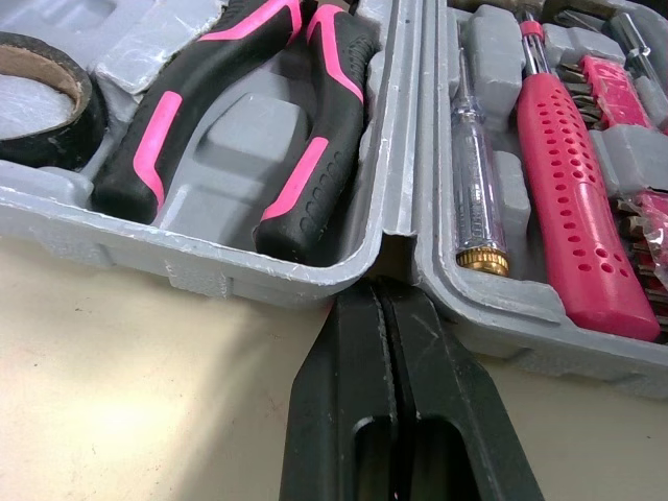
- Depth to the pliers at pixel [314, 158], please. Use cm.
- About 8.9 cm.
- Is the separation between point [212, 213] and the camera under 20 cm?
- Yep
- Find the depth of the tape roll at pixel [93, 103]. Use cm.
- Approximately 9.1 cm.
- Distance of the tool case at pixel [241, 273] from the lens in cm?
- Roughly 7.3 cm from the viewpoint.
